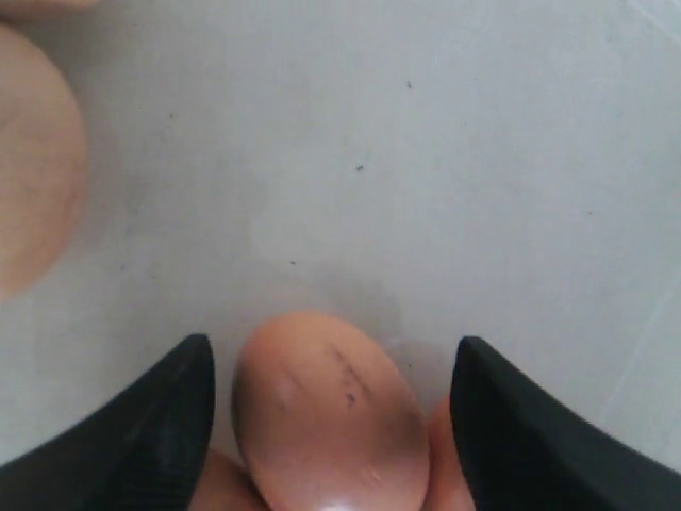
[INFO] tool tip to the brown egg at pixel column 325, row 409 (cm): 1.3
